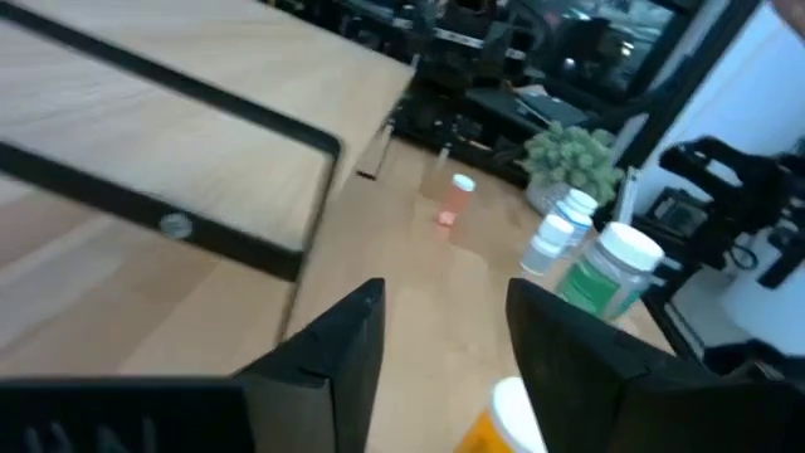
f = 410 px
### Does moving the white cap at [633, 247] leftward, as the camera sees it, eat into the gap between it and the small orange bottle at [462, 188]?
Yes.

### In image terms, which way, left or right, should the gripper shift to go from the white cap at [633, 247] over to the small orange bottle at [462, 188]?
Left.

